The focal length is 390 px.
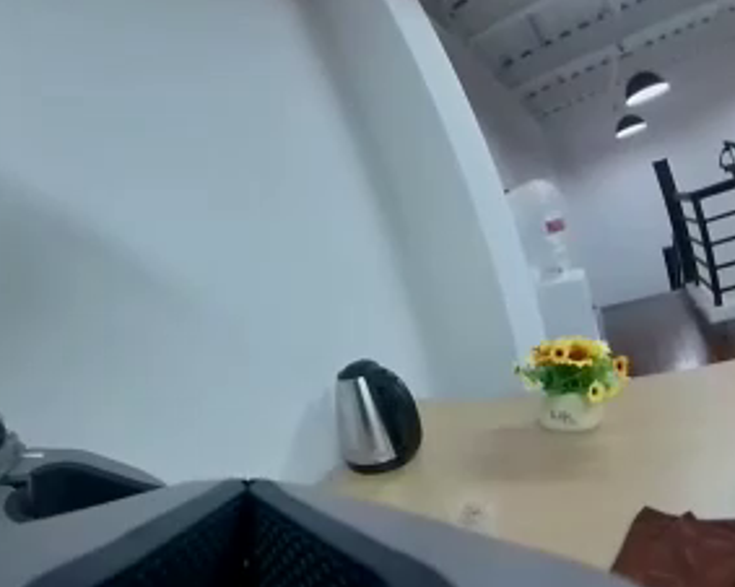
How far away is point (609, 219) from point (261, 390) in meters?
5.96

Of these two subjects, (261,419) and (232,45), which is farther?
(232,45)

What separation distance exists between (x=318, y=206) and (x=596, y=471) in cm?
82.8

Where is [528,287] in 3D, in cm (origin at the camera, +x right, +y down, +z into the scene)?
(66.4, -2.7, 164.7)

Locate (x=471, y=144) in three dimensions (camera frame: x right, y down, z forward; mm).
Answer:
(412, -563, 1496)

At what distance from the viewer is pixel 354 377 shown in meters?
0.81

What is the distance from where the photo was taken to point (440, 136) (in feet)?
4.21

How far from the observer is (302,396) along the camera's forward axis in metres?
0.82

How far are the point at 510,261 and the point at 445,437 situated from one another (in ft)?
2.71

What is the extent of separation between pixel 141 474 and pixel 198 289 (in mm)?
499

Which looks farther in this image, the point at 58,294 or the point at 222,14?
the point at 222,14

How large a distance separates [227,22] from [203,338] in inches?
34.67

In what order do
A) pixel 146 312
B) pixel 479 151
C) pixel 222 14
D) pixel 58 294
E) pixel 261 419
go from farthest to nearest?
1. pixel 479 151
2. pixel 222 14
3. pixel 261 419
4. pixel 146 312
5. pixel 58 294

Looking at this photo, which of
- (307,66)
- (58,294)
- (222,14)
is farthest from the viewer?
(307,66)

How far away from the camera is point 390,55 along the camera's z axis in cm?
128.6

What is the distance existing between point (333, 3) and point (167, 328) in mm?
1387

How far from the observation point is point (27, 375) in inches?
15.45

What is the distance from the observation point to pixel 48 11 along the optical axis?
0.49 meters

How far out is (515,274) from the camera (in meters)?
1.51

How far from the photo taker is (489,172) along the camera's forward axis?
1.60 metres

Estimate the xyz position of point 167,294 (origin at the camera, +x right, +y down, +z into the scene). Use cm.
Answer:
(-33.8, 0.2, 60.9)

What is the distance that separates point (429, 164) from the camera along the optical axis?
4.286ft

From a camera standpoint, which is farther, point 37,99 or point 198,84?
point 198,84
